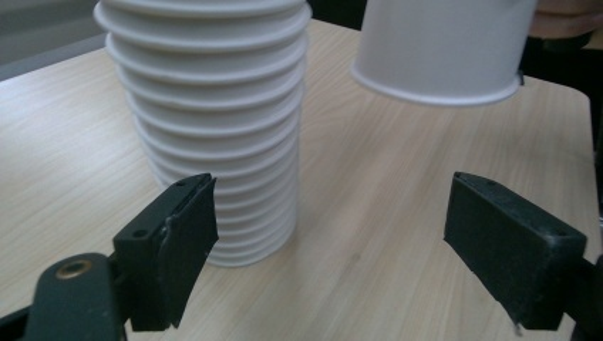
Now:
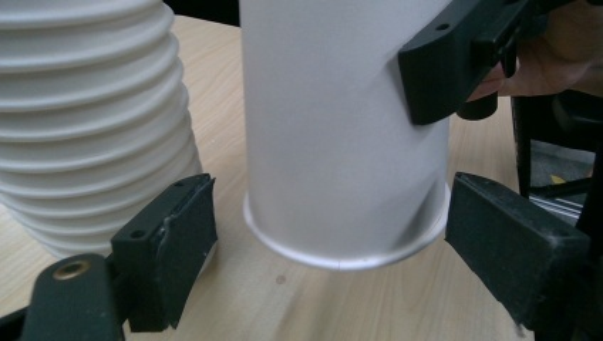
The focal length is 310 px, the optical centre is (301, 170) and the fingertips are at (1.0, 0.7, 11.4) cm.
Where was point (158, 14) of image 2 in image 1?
[298, 14]
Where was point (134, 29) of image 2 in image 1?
[275, 25]
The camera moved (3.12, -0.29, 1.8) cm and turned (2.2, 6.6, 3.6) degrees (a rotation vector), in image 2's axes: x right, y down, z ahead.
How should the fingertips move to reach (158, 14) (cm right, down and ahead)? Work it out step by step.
In image 1: (298, 14)
Lens distortion: small
With the camera's turn undone = (298, 14) rotated by (-2.2, -6.6, -3.6) degrees = (253, 29)
Disparity in x = 253 - 158 = 95 px
Pixels from centre = 253 - 301 = -48 px
Depth = (focal length · move right - pixels from centre · move ahead) / disparity = (310 · 3.12 - (-48) · 1.8) / 95 = (967.2 - (-86.4)) / 95 = 1053.6 / 95 = 11.1 cm
Right of the camera = (x - centre x) · depth / focal length = (158 - 301) · 11.1 / 310 = -5.1 cm
Down from the camera = (y - centre y) · depth / focal length = (14 - 170) · 11.1 / 310 = -5.6 cm
Offset = (right, down, depth) - fingertips = (-5.1, -5.6, 11.1) - (1.0, 0.7, 11.4) = (-6.1, -6.3, -0.3) cm
Between the fingers? no
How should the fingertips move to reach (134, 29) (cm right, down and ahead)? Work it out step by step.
In image 1: (275, 25)
Lens distortion: small
With the camera's turn undone = (275, 25) rotated by (-2.2, -6.6, -3.6) degrees = (231, 40)
Disparity in x = 231 - 134 = 97 px
Pixels from centre = 231 - 301 = -70 px
Depth = (focal length · move right - pixels from centre · move ahead) / disparity = (310 · 3.12 - (-70) · 1.8) / 97 = (967.2 - (-126)) / 97 = 1093.2 / 97 = 11.3 cm
Right of the camera = (x - centre x) · depth / focal length = (134 - 301) · 11.3 / 310 = -6.1 cm
Down from the camera = (y - centre y) · depth / focal length = (29 - 170) · 11.3 / 310 = -5.1 cm
Offset = (right, down, depth) - fingertips = (-6.1, -5.1, 11.3) - (1.0, 0.7, 11.4) = (-7.1, -5.8, -0.1) cm
Between the fingers? no
